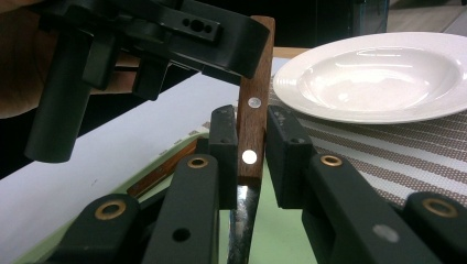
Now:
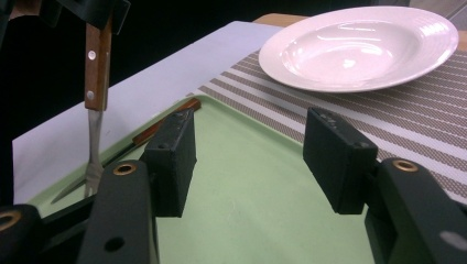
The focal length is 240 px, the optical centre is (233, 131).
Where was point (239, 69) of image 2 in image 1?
hidden
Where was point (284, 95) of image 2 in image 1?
[310, 130]
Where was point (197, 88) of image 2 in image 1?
[201, 125]
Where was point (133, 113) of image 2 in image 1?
[127, 157]
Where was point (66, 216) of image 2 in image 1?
on the gripper
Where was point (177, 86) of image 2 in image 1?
[178, 123]
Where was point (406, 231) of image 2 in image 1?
on the gripper
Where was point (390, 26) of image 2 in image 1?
[418, 51]
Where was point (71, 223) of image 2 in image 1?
on the gripper
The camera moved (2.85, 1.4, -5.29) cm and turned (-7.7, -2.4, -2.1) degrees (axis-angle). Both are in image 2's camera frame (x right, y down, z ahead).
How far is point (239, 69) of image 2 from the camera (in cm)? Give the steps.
In image 1: hidden, so can't triangulate
Depth ≈ 38.0 cm
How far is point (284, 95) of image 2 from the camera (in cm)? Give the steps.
In image 1: (310, 130)
Lens distortion: small
With the camera's turn undone = (310, 130) rotated by (7.7, 2.4, 2.1) degrees = (323, 100)
Parallax in x = 323 − 284 = 39 px
Pixels from centre = 323 − 233 = 90 px
Depth = (focal length × move right − pixels from centre × move ahead) / parallax = (240 × 2.85 − 90 × (-5.29)) / 39 = (684 − (-476.1)) / 39 = 1160.1 / 39 = 29.7 cm
